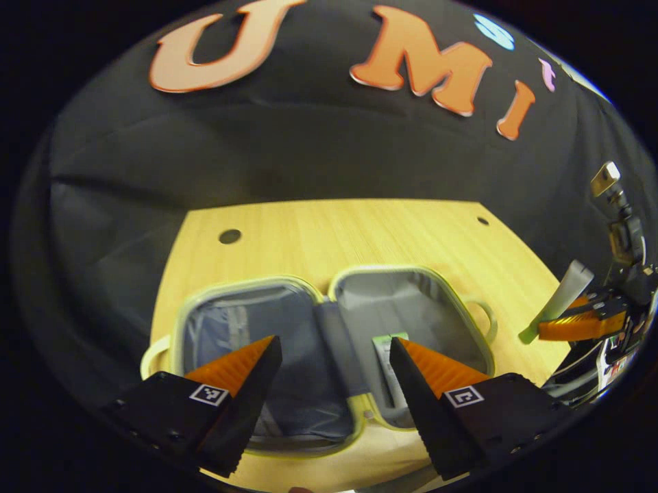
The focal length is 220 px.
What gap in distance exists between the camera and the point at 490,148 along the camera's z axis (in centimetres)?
41.5

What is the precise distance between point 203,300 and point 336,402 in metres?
0.249

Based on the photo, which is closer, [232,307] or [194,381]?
[194,381]

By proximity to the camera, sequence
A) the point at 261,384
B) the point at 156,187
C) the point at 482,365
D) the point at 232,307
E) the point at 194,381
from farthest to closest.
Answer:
the point at 156,187, the point at 232,307, the point at 482,365, the point at 261,384, the point at 194,381

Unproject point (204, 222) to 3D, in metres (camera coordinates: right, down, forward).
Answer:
(-0.329, -0.072, 0.511)

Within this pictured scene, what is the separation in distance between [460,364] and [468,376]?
0.014 m

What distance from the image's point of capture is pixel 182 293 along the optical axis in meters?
0.330

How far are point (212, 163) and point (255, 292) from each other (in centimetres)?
37.3

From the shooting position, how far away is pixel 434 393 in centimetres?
7.1

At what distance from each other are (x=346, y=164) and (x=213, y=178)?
0.348 meters

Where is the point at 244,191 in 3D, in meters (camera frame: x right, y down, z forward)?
(-0.228, -0.169, 0.542)

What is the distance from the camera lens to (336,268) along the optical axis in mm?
420

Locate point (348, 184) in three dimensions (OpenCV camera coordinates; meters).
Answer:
(0.054, -0.199, 0.594)

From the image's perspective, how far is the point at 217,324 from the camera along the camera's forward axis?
0.929ft

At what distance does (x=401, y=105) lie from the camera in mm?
380

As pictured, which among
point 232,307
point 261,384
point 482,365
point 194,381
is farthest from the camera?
point 232,307

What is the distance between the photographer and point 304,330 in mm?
284

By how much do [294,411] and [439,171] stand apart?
26.55 inches

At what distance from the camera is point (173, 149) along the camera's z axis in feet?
1.222

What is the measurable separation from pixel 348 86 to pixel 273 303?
20.03 inches

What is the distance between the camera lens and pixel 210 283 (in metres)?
0.362

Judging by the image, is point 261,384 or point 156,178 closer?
point 261,384

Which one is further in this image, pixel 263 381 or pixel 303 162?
pixel 303 162
